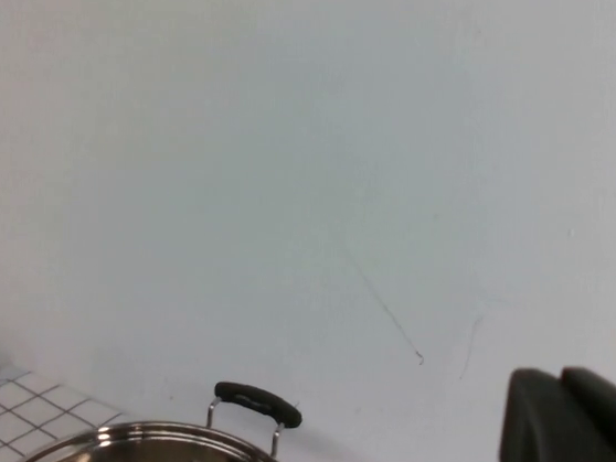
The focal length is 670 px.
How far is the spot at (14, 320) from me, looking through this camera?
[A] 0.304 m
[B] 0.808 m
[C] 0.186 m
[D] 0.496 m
B
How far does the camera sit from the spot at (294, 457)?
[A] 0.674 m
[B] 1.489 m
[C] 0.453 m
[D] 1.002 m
A
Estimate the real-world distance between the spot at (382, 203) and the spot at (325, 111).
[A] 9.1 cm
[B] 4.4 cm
A
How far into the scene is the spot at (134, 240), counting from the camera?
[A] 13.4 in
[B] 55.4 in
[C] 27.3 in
C
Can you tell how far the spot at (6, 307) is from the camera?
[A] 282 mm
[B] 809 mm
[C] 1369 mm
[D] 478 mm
B
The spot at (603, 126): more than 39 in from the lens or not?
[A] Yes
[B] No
B
